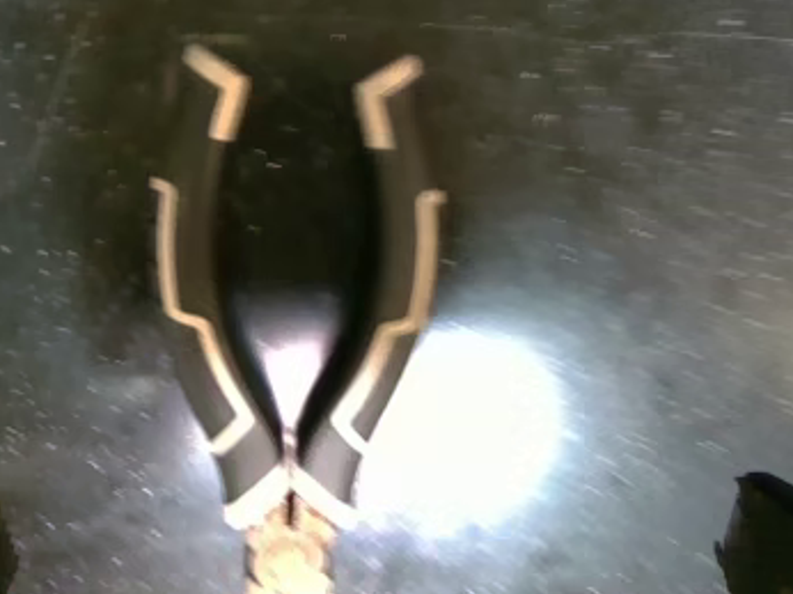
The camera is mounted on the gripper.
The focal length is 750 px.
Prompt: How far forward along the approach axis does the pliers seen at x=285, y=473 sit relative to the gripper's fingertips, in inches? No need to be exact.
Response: 2 in.

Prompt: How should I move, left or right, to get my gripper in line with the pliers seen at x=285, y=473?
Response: Left.

